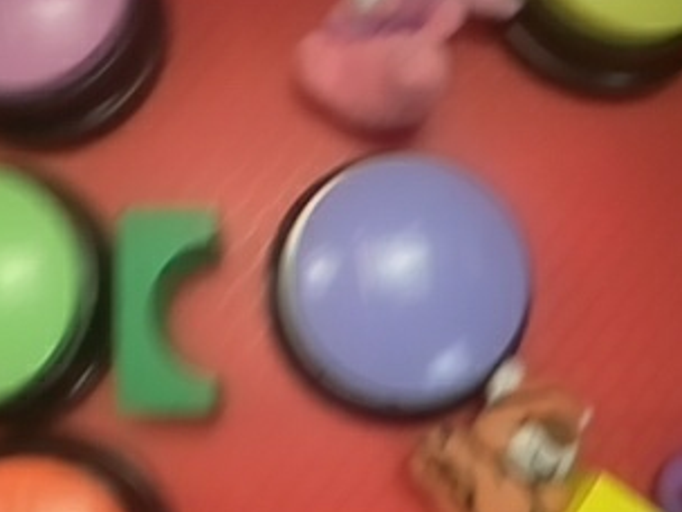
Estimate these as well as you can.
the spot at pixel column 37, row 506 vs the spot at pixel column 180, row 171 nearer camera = spot at pixel column 37, row 506
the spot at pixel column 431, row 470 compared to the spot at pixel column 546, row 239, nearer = spot at pixel column 431, row 470
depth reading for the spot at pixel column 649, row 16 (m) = 0.244
